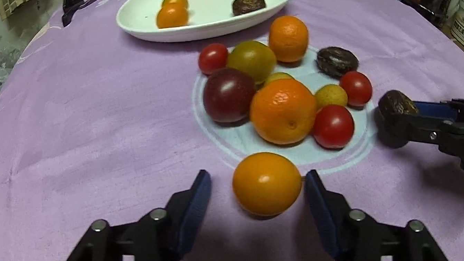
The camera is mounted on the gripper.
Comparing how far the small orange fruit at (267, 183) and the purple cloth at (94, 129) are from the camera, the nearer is the small orange fruit.
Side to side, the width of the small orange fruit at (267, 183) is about 3cm.
